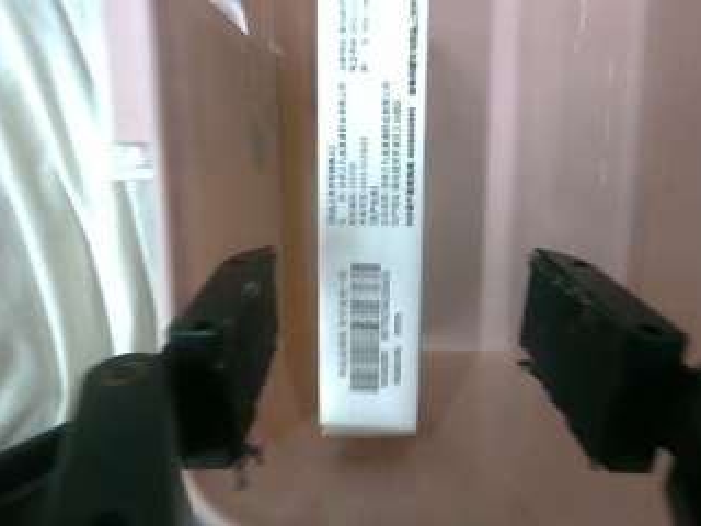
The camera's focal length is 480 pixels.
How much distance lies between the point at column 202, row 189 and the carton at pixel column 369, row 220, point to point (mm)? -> approx 43 mm
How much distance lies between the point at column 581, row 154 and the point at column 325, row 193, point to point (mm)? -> approx 134 mm
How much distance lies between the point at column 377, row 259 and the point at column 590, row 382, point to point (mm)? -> approx 63 mm
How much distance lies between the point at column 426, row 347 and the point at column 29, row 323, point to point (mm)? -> approx 197 mm
